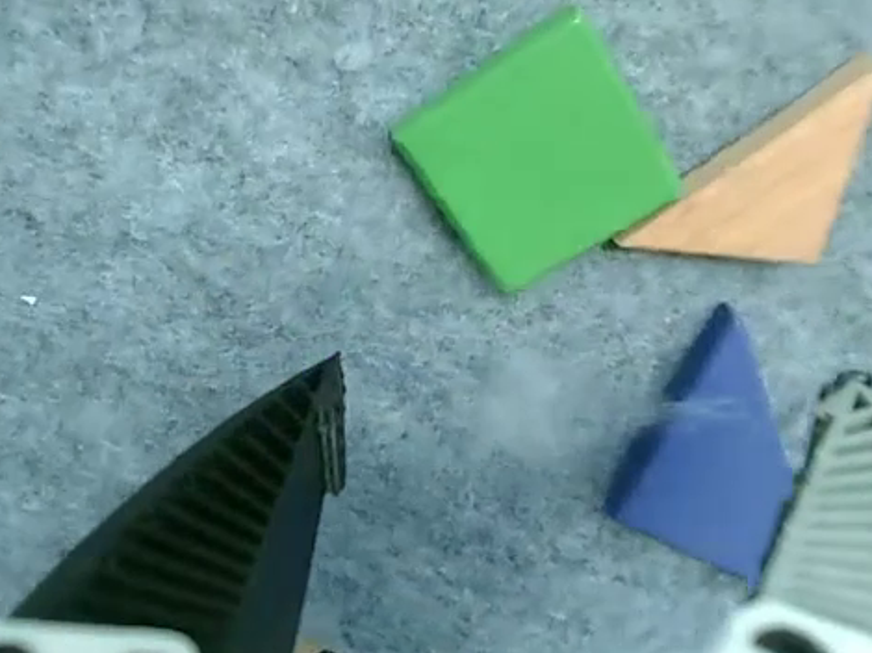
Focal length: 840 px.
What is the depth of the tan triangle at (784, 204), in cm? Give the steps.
Physical size ≈ 2.4 cm
Edge pixels: (738, 139), (820, 256)
Apparent size = √((820 − 738)² + (256 − 139)²) = 143 px
Distance = focal length × physical size / apparent size = 840 × 2.4 / 143 = 14.1 cm
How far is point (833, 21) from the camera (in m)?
0.133
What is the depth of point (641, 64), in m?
0.136
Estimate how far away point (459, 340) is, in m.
0.158
